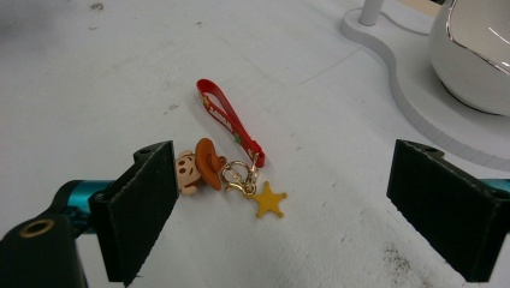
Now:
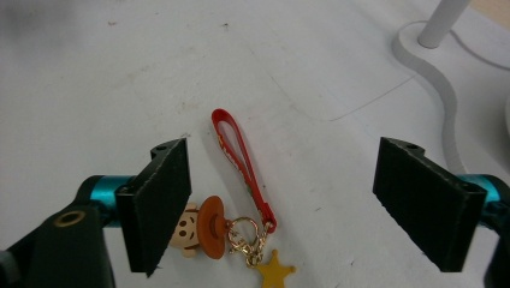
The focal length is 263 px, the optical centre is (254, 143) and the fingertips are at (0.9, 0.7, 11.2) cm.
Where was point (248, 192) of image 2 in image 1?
[235, 141]
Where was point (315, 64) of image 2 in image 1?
[280, 45]
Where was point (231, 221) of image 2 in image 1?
[225, 158]
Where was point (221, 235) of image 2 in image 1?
[217, 171]
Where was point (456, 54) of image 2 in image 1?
[390, 28]
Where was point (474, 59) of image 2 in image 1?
[404, 31]
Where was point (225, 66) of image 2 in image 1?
[203, 52]
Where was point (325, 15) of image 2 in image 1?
[283, 11]
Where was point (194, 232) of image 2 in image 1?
[193, 167]
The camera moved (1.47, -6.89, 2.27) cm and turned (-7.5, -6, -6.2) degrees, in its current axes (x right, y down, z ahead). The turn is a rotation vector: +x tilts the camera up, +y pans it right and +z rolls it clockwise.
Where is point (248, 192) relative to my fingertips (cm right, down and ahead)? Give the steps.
Match in image 1: (235, 141)
Lens distortion: small
Without the rotation = (235, 141) rotated by (7.5, 6, 6.2) degrees = (265, 106)
Shift in y = 106 - 192 = -86 px
Pixels from centre = 106 - 143 = -37 px
Depth = (focal length * move down - pixels from centre * move ahead) / shift = (263 * (-6.89) - (-37) * 2.27) / (-86) = (-1812.07 - (-83.99)) / (-86) = -1728.08 / (-86) = 20.1 cm
Right of the camera = (x - centre x) * depth / focal length = (248 - 254) * 20.1 / 263 = -0.5 cm
Down from the camera = (y - centre y) * depth / focal length = (192 - 143) * 20.1 / 263 = 3.7 cm
From the fingertips = (right, down, depth) - fingertips = (-0.5, 3.7, 20.1) - (0.9, 0.7, 11.2) = (-1.4, 3.0, 8.9) cm
Between the fingers? no
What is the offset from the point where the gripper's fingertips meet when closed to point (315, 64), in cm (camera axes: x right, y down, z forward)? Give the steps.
Match in image 1: (280, 45)
Lens distortion: small
Without the rotation = (280, 45) rotated by (7.5, 6, 6.2) degrees = (324, 7)
Shift in y = 7 - 64 = -57 px
Pixels from centre = 7 - 143 = -136 px
Depth = (focal length * move down - pixels from centre * move ahead) / shift = (263 * (-6.89) - (-136) * 2.27) / (-57) = (-1812.07 - (-308.72)) / (-57) = -1503.35 / (-57) = 26.4 cm
Right of the camera = (x - centre x) * depth / focal length = (315 - 254) * 26.4 / 263 = 6.1 cm
Down from the camera = (y - centre y) * depth / focal length = (64 - 143) * 26.4 / 263 = -7.9 cm
From the fingertips = (right, down, depth) - fingertips = (6.1, -7.9, 26.4) - (0.9, 0.7, 11.2) = (5.2, -8.6, 15.2) cm
Between the fingers? no
